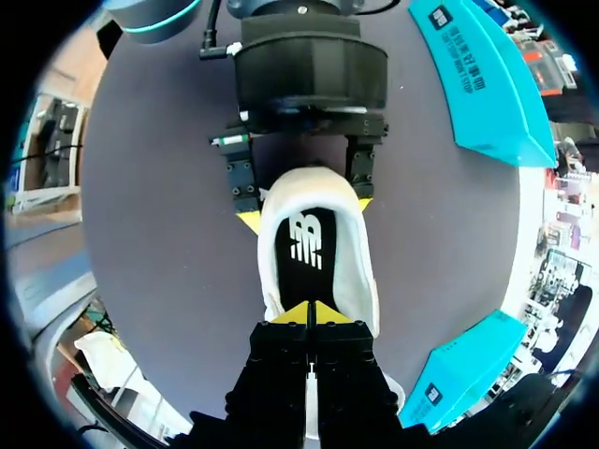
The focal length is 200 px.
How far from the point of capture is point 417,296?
0.884 feet

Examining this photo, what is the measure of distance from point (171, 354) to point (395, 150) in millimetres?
472

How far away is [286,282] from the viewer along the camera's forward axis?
189 millimetres

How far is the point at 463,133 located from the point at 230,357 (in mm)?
502

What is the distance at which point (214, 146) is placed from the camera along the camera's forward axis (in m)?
0.189

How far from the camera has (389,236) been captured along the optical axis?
0.241m

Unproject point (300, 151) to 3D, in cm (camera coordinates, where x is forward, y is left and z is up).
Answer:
(20.5, 1.3, 8.8)

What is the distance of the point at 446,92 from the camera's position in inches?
8.26

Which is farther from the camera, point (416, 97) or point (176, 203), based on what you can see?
point (416, 97)

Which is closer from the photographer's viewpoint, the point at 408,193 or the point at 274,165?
the point at 274,165

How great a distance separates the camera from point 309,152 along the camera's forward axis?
20.7 cm

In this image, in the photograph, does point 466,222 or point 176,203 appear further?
point 466,222

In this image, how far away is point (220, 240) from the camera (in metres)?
0.208

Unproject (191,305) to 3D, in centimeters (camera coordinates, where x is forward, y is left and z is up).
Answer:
(21.5, 16.3, -10.1)

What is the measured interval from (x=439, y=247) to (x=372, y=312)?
7.74 inches

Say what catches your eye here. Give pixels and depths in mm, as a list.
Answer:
- insole (307,242): 183 mm

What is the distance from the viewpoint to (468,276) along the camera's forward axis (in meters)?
0.288

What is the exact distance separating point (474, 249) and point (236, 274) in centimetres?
40.0
